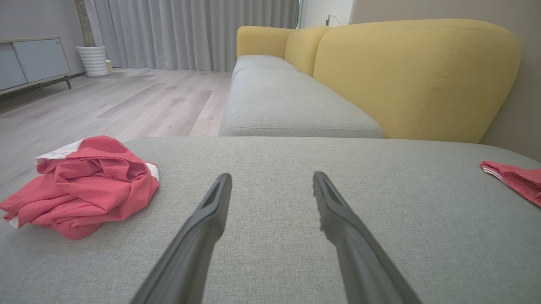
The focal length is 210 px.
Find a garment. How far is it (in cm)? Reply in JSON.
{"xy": [94, 186], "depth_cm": 22.7}
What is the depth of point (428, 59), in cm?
59.3
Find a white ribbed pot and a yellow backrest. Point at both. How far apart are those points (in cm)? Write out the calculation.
White ribbed pot: pixel (91, 53), depth ≈ 253.3 cm
Yellow backrest: pixel (423, 71), depth ≈ 60.6 cm
Offset across the image ≈ 299.1 cm
Depth offset = 253.3 − 60.6 = 192.7 cm
Distance = √(offset across the image² + depth offset²) = √(299.1² + 192.7²) = 355.8 cm
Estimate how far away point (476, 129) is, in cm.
65.5
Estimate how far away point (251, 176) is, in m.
0.332
